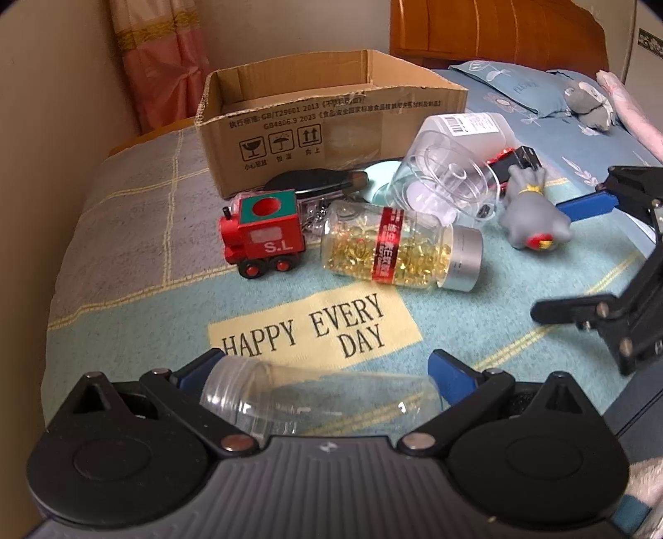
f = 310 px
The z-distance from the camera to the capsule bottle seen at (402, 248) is 162 mm.
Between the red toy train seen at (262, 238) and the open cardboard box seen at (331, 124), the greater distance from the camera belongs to the open cardboard box.
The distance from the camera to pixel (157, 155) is 328 mm.
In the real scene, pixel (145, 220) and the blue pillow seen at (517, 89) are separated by 1068 mm, point to point.
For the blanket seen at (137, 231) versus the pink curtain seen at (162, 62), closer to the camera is the blanket.
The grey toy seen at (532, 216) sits 184 mm from the camera.
